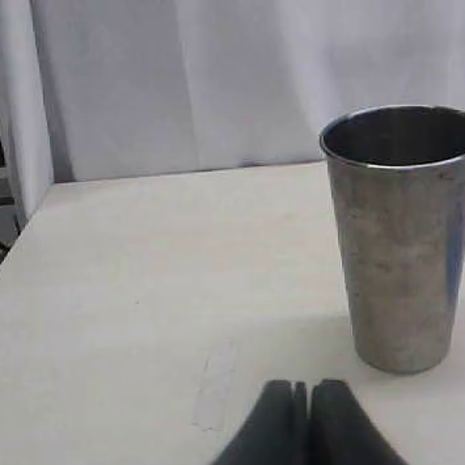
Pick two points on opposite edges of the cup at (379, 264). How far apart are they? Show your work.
Real span: about 15.6 cm
Opposite edges: (363, 359), (408, 105)
Span in the image = sqrt((408 - 363)^2 + (359 - 105)^2) = 258 px
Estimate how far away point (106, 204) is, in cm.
64.0
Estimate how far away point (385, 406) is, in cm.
38.1
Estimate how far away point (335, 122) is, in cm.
36.3
